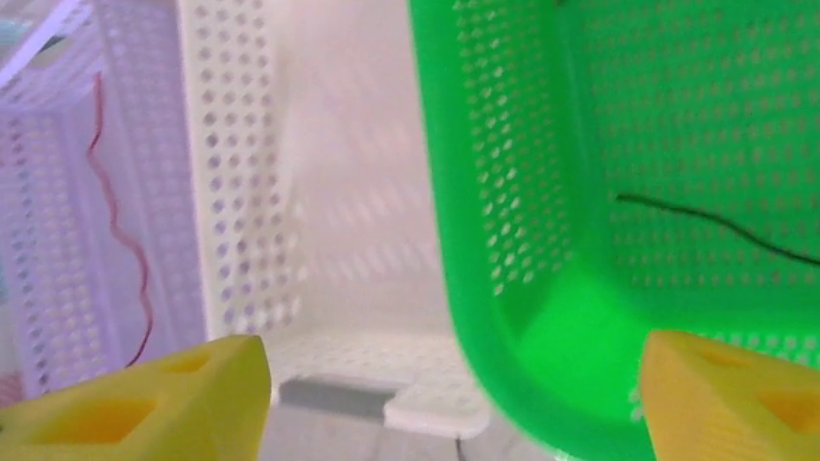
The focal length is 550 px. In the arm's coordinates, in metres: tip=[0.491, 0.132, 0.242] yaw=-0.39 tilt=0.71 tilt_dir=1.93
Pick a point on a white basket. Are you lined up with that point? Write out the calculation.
White basket: at (319, 257)
Going straight down, the gripper lands at: (671, 233)
Offset right in the image ≈ -0.250 m
Offset up in the image ≈ -0.029 m
Image right, in the arm's axes = (cos(yaw), sin(yaw)) = (cos(-0.39), sin(-0.39)) = (0.925, -0.380)
Image up, in the arm's axes = (-sin(yaw), cos(yaw)) = (0.380, 0.925)
Move = offset right × image right + offset up × image up = -0.250 × (0.925, -0.380) + (-0.029) × (0.380, 0.925) = (-0.242, 0.068) m
Goal = tip + move = (0.491, 0.132) + (-0.242, 0.068) = (0.249, 0.200) m
Distance to move = √((-0.242)² + 0.068²) = 0.251 m
Lined up (within 0.02 m)? 0.251 ≥ 0.02, so no
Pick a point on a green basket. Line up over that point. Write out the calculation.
Green basket: at (718, 75)
Going straight down, the gripper lands at: (671, 233)
Offset right in the image ≈ 0.024 m
Offset up in the image ≈ 0.078 m
Image right, in the arm's axes = (cos(yaw), sin(yaw)) = (cos(-0.39), sin(-0.39)) = (0.925, -0.380)
Image up, in the arm's axes = (-sin(yaw), cos(yaw)) = (0.380, 0.925)
Move = offset right × image right + offset up × image up = 0.024 × (0.925, -0.380) + 0.078 × (0.380, 0.925) = (0.052, 0.063) m
Goal = tip + move = (0.491, 0.132) + (0.052, 0.063) = (0.543, 0.195) m
Distance to move = √(0.052² + 0.063²) = 0.082 m
Lined up to begin with (within 0.02 m)? 0.082 ≥ 0.02, so no
